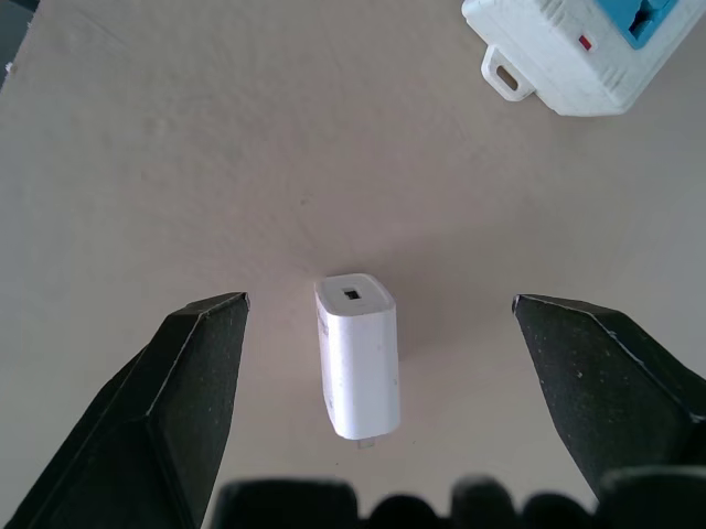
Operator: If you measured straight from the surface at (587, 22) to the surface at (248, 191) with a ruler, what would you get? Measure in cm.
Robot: Around 11.1 centimetres.
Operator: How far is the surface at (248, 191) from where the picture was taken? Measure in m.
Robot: Around 0.150 metres.
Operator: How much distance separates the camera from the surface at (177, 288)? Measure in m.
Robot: Around 0.155 metres.
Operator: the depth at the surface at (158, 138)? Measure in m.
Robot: Around 0.138 metres.
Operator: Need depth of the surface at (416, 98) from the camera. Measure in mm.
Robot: Around 153 millimetres.
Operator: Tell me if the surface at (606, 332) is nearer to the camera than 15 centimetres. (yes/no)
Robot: Yes.
